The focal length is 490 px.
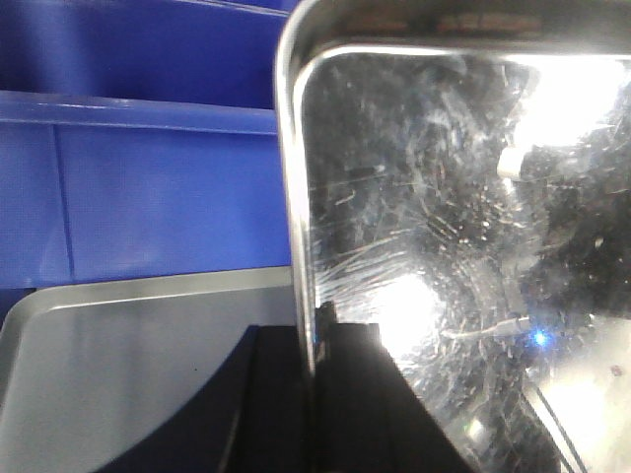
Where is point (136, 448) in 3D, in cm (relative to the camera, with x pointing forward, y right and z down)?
(6.6, -2.2, 3.1)

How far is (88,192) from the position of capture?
0.362 meters

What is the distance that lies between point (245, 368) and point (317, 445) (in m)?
0.020

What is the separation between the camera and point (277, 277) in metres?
0.441

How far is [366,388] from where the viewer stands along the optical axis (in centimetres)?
8.3

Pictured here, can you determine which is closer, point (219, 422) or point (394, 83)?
point (219, 422)

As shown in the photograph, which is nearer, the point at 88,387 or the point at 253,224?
the point at 88,387

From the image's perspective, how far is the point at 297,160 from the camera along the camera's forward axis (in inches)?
5.19

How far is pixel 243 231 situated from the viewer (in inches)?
17.17

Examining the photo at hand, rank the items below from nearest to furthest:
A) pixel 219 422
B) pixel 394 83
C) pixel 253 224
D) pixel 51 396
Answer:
1. pixel 219 422
2. pixel 394 83
3. pixel 51 396
4. pixel 253 224

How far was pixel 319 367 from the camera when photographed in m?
0.092

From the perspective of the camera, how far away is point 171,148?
36.3 centimetres

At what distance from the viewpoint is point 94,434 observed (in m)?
0.307

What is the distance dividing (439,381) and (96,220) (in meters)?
0.304

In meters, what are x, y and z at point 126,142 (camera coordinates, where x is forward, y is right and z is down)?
(0.347, -0.126, -0.051)

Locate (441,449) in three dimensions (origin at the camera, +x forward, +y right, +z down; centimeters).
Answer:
(6.7, 1.9, 3.2)

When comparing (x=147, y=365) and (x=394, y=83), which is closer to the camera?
(x=394, y=83)

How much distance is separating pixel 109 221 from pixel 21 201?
62 millimetres

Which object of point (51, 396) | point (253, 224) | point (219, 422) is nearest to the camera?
point (219, 422)

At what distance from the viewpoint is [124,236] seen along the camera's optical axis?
0.396 meters

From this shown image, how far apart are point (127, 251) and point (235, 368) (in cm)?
34.4

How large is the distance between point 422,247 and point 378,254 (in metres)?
0.017
